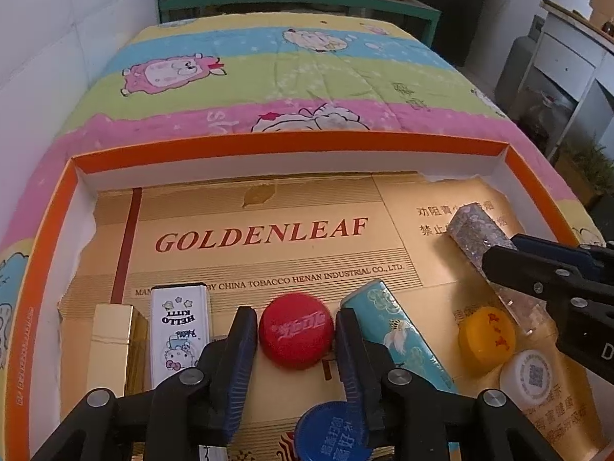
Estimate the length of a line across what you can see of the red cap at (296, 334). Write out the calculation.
True size ≈ 3.0 cm
Edge pixels: (296, 292), (296, 368)
Size in the image = 368 − 292 = 76 px
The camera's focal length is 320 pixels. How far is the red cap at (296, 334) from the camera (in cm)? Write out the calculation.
Depth = focal length × true size ÷ size in the image = 320 × 3.0 ÷ 76 = 12.6 cm
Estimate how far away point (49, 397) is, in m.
0.093
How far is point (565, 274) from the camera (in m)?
0.096
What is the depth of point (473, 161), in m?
0.201
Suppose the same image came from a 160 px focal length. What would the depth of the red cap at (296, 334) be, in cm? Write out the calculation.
Depth = focal length × true size ÷ size in the image = 160 × 3.0 ÷ 76 = 6.3 cm
